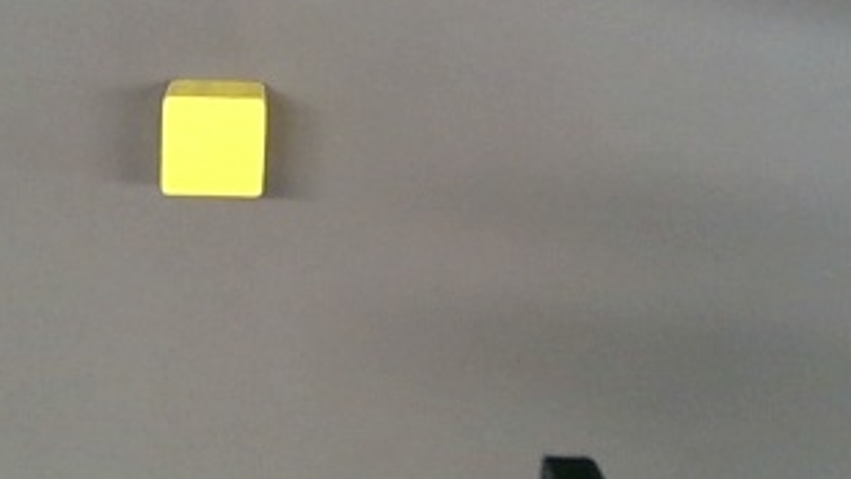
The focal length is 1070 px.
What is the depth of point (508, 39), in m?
0.56
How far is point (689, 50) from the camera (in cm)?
55.9
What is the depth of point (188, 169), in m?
0.52
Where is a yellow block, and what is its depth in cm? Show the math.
Location: (218, 119)
Edges: (213, 81), (213, 196)
Size in pixels = 196 - 81 = 115 px
Real size ≈ 5.7 cm
Depth = focal length × real size / size in pixels = 1070 × 5.7 / 115 = 53.0 cm
